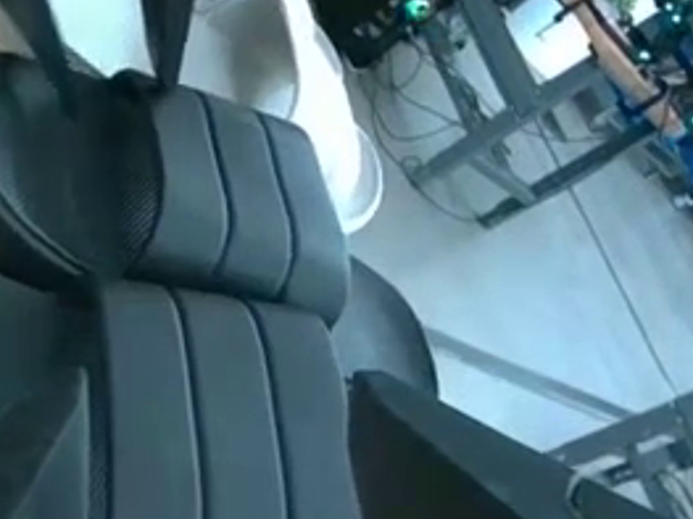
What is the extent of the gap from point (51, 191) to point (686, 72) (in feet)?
11.827

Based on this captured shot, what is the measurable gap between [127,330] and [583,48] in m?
3.562

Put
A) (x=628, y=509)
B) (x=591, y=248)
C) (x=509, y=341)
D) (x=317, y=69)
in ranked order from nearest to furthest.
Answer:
(x=628, y=509)
(x=317, y=69)
(x=509, y=341)
(x=591, y=248)

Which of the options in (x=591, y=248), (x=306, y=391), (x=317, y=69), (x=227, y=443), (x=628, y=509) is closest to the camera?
(x=628, y=509)

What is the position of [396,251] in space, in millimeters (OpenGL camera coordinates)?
(155, 28, -3058)

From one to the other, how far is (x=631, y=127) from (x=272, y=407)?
145.58 inches

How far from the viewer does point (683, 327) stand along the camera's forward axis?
17.807 feet

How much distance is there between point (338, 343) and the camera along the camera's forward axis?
36.3 cm

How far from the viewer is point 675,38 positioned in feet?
11.626

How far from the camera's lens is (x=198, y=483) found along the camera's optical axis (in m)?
0.224

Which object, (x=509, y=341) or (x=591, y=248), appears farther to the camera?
(x=591, y=248)

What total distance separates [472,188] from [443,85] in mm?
475

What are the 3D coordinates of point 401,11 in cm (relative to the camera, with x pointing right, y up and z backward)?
(20.9, 102.2, -366.1)

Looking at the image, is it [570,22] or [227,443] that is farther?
[570,22]

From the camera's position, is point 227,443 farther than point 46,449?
Yes

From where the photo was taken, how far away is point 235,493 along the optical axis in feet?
0.755

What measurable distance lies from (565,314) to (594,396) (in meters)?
0.431

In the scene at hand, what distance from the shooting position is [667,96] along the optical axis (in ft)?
11.593

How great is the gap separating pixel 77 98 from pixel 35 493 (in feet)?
0.770

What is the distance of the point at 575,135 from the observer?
167.52 inches

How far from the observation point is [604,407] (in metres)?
3.882

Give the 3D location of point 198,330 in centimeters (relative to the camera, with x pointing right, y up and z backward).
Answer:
(-4.3, -2.1, -24.6)

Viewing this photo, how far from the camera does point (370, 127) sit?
352.0 cm
